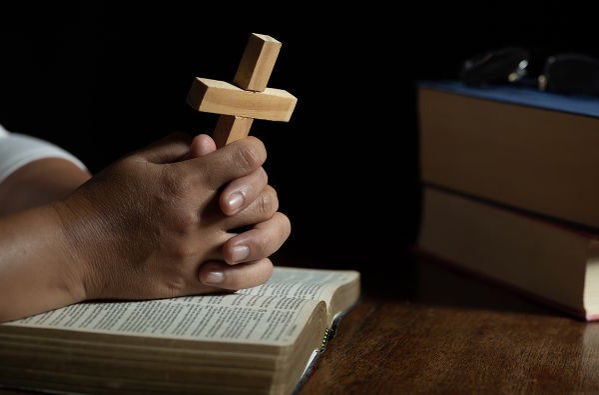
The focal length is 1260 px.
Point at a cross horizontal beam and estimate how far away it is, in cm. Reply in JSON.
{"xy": [241, 100], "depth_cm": 75.7}
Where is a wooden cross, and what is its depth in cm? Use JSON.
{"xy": [244, 93], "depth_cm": 75.7}
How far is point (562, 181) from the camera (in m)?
0.922
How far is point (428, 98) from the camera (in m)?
1.047
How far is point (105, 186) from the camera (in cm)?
76.3
